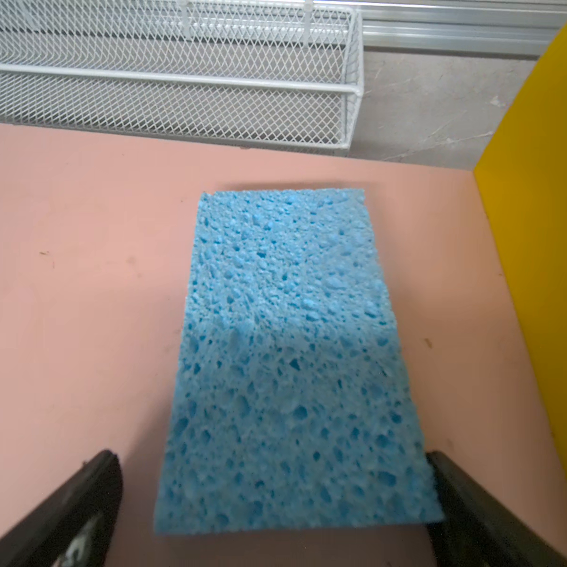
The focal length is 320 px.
The Euclidean distance from the gripper fingertips to the light blue foam sponge near <293, 363> is three centimetres.
